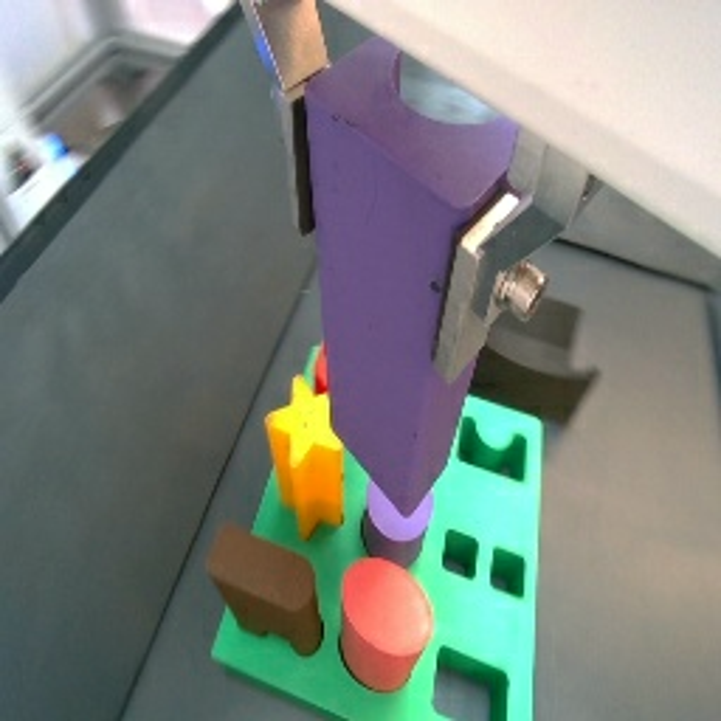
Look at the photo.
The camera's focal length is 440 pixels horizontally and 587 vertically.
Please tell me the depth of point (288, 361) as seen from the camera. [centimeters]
50 centimeters

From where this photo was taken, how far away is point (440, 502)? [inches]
15 inches

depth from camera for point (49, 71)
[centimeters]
82 centimeters

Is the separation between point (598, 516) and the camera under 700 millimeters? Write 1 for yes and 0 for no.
1

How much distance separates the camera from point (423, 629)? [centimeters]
24 centimeters

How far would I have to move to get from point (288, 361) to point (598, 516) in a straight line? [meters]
0.34 meters

